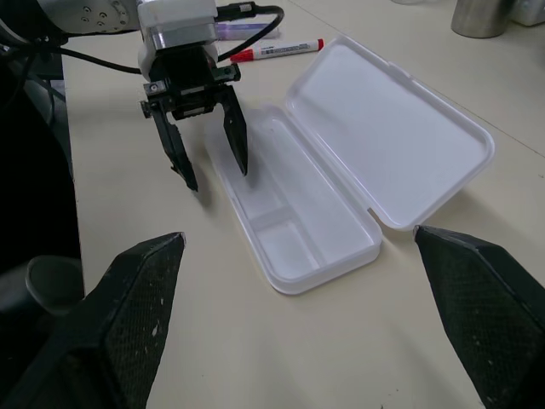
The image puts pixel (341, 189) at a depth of 0.270 m.
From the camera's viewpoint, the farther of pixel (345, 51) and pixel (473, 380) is pixel (345, 51).
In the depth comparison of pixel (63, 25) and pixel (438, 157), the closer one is pixel (438, 157).
